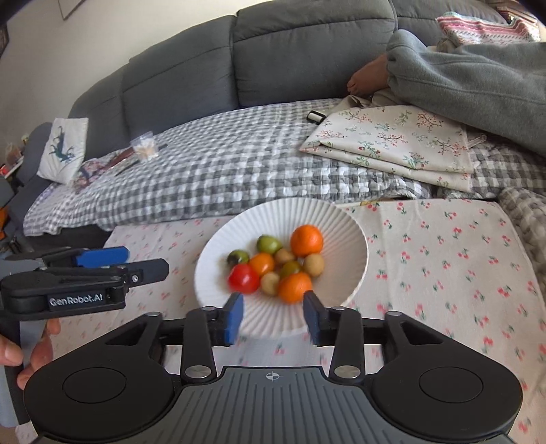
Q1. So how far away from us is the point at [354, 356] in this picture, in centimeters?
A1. 6.3 cm

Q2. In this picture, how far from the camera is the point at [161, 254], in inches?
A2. 17.1 in

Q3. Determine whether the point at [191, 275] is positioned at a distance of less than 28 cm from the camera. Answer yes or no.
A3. No

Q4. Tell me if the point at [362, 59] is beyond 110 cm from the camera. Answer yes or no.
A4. No

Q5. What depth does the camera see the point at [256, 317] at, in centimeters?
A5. 26.8 cm

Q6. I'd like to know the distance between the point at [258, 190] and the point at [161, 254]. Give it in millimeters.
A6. 211 mm

